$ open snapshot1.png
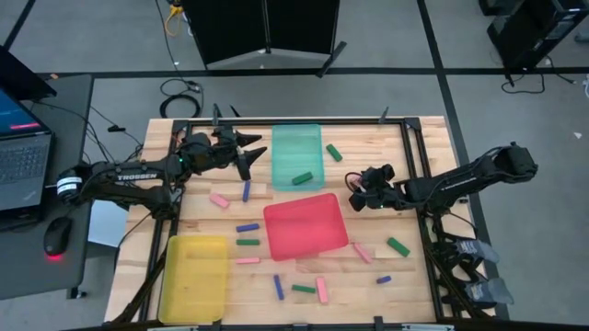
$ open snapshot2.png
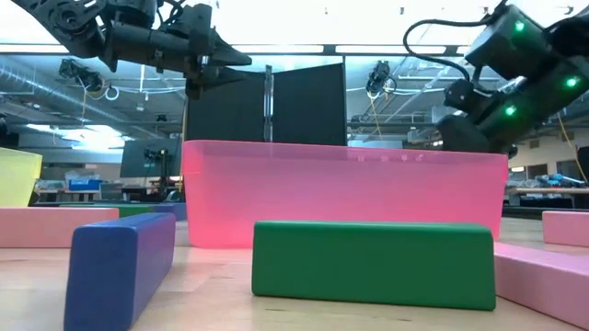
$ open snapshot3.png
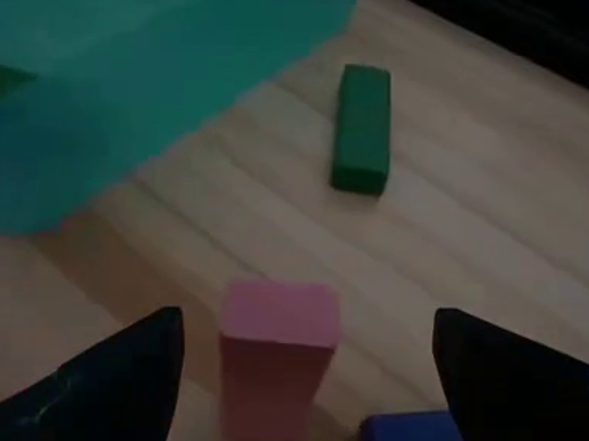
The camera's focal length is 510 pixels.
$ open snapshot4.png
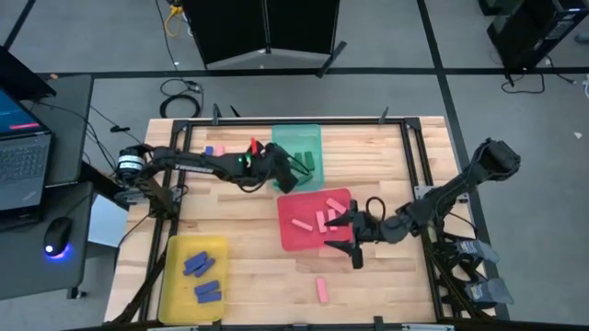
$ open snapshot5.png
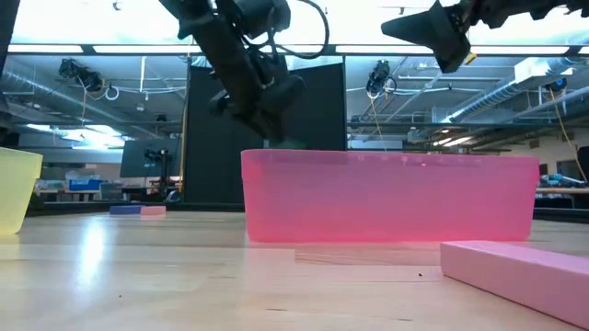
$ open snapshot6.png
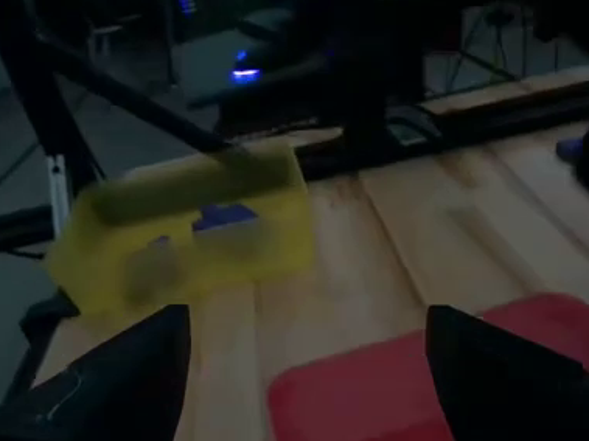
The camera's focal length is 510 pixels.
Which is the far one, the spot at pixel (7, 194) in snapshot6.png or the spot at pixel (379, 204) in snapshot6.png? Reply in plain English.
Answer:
Checking the spot at pixel (7, 194) in snapshot6.png against the spot at pixel (379, 204) in snapshot6.png, the farther from the camera turns out to be the spot at pixel (7, 194) in snapshot6.png.
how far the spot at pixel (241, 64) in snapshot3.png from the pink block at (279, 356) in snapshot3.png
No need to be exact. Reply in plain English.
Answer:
The distance from the spot at pixel (241, 64) in snapshot3.png to the pink block at (279, 356) in snapshot3.png is 0.17 m.
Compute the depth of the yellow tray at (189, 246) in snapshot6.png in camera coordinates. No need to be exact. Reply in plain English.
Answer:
Measured from the camera, the yellow tray at (189, 246) in snapshot6.png is 0.45 m away.
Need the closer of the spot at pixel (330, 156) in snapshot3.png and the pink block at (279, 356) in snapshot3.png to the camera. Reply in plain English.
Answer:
Between the spot at pixel (330, 156) in snapshot3.png and the pink block at (279, 356) in snapshot3.png, the one that comes first in depth is the pink block at (279, 356) in snapshot3.png.
